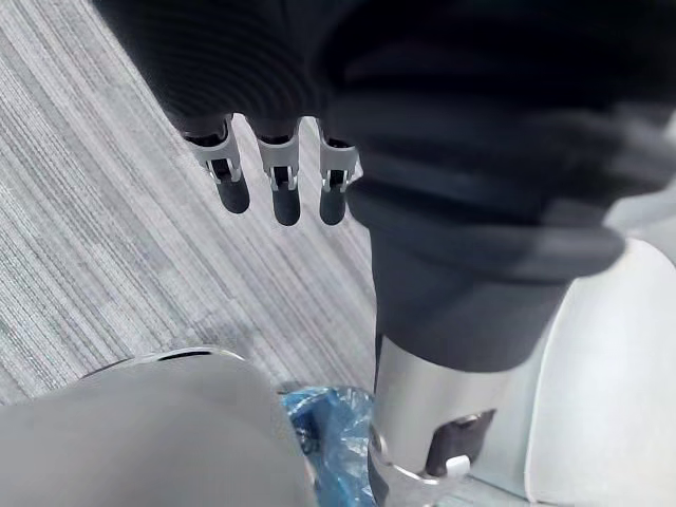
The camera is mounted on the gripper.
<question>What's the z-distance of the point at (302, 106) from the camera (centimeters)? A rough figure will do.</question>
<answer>7 cm, roughly.</answer>
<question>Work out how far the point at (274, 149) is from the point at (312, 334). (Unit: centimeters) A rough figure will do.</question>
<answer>Roughly 56 cm.</answer>
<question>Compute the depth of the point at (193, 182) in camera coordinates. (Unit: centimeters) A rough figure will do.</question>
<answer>Roughly 60 cm.</answer>
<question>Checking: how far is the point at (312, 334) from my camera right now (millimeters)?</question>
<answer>654 mm from the camera.</answer>
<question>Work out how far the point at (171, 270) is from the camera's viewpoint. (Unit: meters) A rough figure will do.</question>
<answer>0.55 m or so.</answer>
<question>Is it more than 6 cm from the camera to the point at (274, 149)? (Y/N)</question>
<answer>Y</answer>
